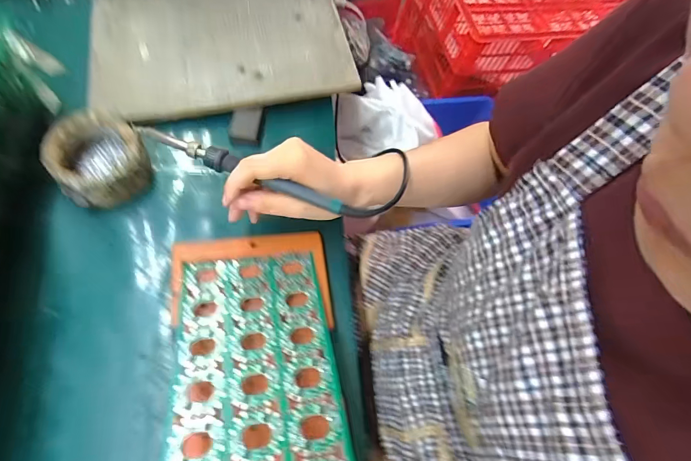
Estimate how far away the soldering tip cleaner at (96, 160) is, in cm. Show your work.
Endpoints: (40, 160), (150, 160)
Real size ≈ 11.0 cm
Apparent size = 150 - 40 = 110 px
Focal length ≈ 370 px
Depth = focal length · real size / apparent size = 370 · 11.0 / 110 = 37.0 cm
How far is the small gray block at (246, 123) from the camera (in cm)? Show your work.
Endpoints: (246, 107), (246, 144)
Real size ≈ 4.1 cm
Apparent size = 144 - 107 = 37 px
Depth = focal length · real size / apparent size = 370 · 4.1 / 37 = 41.0 cm
